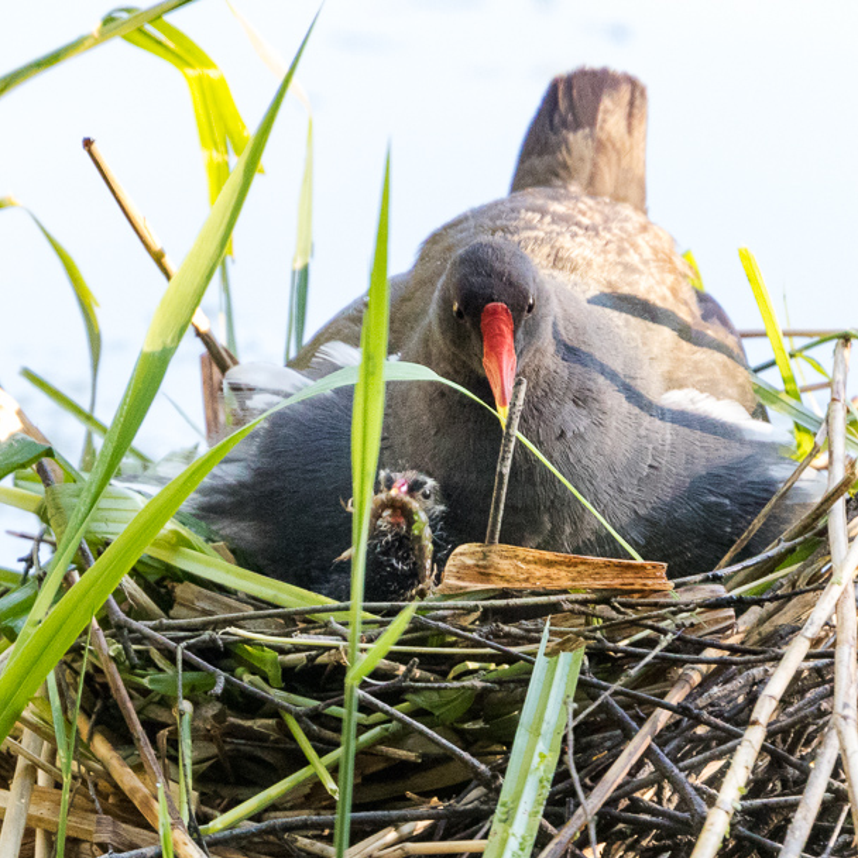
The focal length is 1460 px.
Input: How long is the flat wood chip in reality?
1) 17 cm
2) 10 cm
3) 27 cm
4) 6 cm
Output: 4) 6 cm
